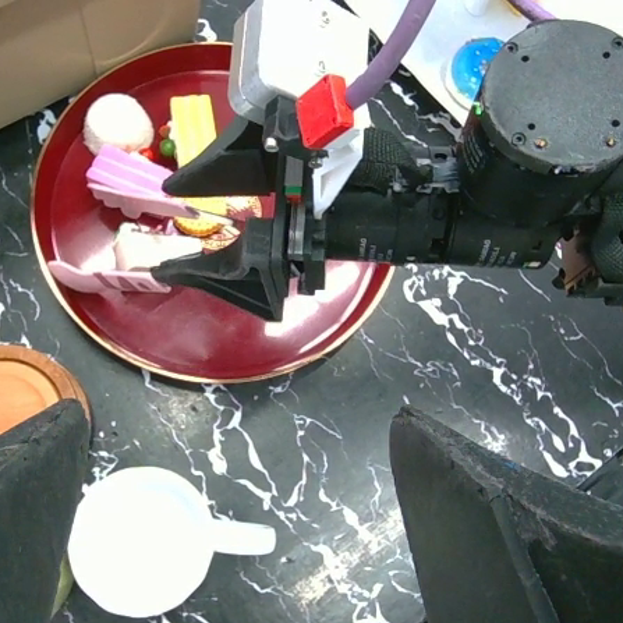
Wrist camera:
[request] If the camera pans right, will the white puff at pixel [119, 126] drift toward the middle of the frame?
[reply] no
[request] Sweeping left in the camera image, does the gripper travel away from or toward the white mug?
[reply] toward
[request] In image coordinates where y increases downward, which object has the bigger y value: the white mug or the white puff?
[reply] the white mug
